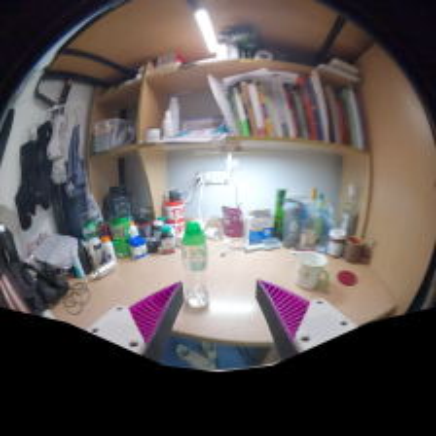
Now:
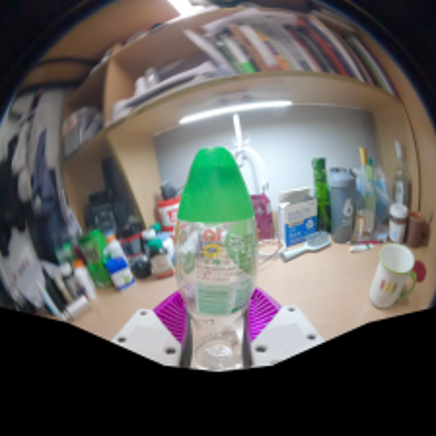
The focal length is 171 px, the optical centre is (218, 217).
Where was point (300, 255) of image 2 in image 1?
[256, 250]
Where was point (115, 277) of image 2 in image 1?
[136, 249]
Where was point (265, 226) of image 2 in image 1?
[237, 229]
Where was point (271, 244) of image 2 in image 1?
[239, 240]
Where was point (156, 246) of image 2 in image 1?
[167, 231]
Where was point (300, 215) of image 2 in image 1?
[261, 225]
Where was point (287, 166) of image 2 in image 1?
[261, 189]
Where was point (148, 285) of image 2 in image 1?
[157, 257]
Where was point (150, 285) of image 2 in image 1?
[158, 257]
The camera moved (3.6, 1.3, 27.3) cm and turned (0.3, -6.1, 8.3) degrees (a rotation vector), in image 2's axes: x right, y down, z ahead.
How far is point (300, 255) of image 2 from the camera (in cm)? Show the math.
In image 1: (256, 250)
Lens distortion: too large to triangulate
Depth ≈ 41.5 cm
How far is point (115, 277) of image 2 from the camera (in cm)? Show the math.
In image 1: (136, 249)
Lens distortion: too large to triangulate
Depth ≈ 37.5 cm
